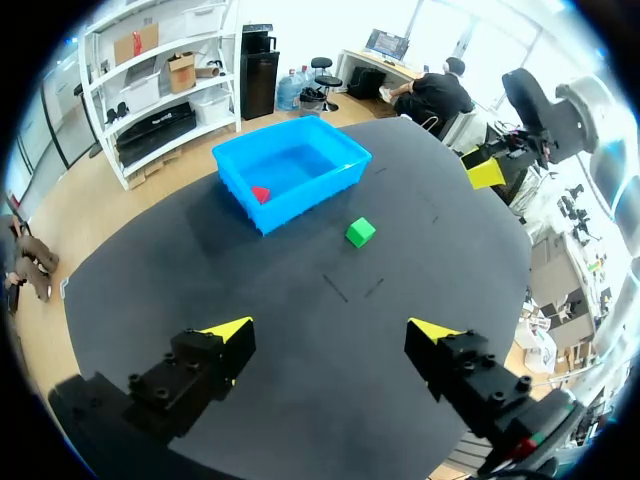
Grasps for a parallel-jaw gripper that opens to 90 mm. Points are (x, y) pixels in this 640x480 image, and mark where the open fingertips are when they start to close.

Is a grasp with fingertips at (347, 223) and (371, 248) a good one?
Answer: Yes

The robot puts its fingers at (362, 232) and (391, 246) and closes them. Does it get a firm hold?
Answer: No

